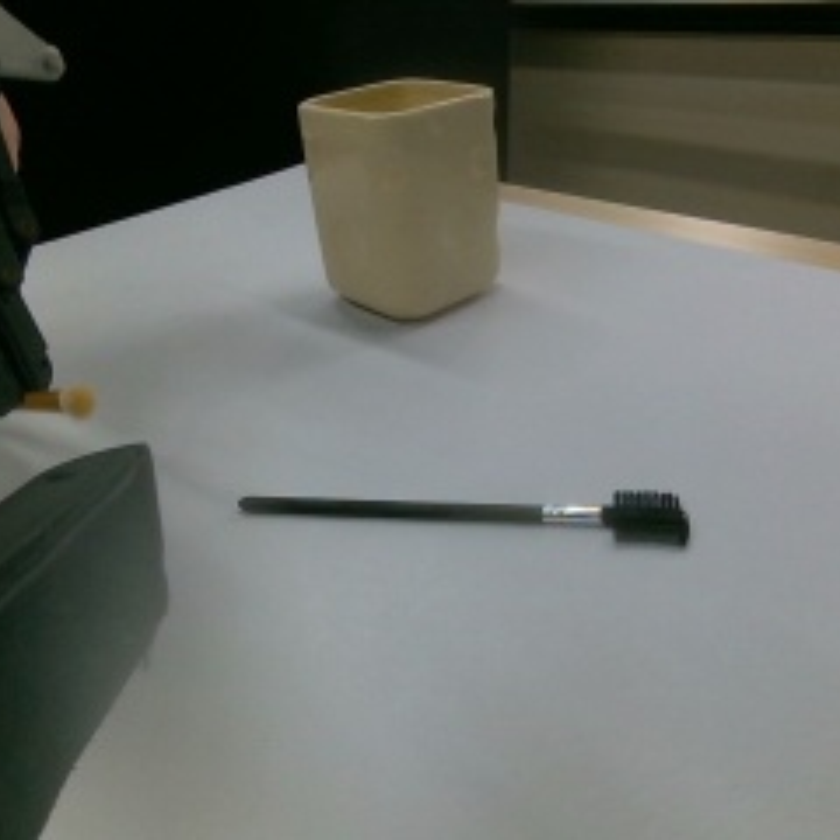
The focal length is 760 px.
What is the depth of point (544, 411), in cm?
33.2
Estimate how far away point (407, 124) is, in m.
0.36
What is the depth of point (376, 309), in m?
0.42
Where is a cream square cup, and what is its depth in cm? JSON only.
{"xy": [397, 134], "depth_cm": 35.8}
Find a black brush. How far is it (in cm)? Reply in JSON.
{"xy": [645, 516], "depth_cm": 26.2}
